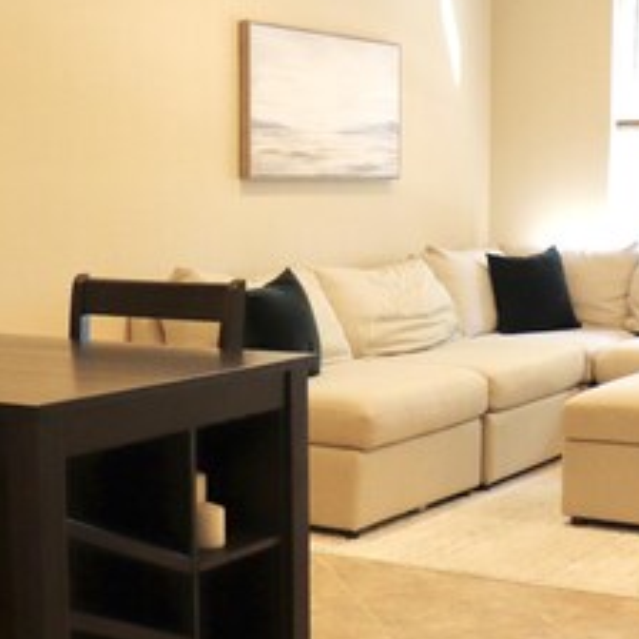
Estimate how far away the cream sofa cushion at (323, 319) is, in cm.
576.4
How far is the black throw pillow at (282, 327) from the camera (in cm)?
513.3
